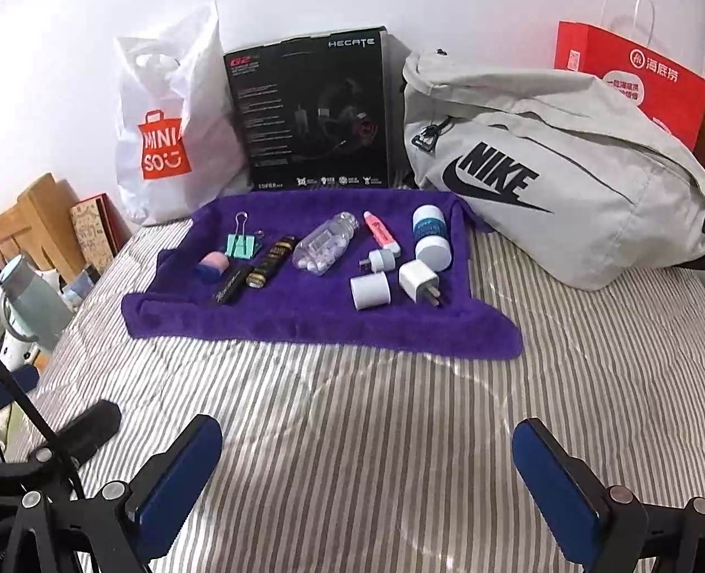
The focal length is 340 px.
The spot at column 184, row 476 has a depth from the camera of 7.8 centimetres.
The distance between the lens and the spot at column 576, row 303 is 29.8 centimetres.
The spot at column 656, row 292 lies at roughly 29.2 centimetres from the camera.
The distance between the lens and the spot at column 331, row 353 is 28.9 centimetres.
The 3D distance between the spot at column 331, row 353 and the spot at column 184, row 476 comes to 21.3 centimetres.
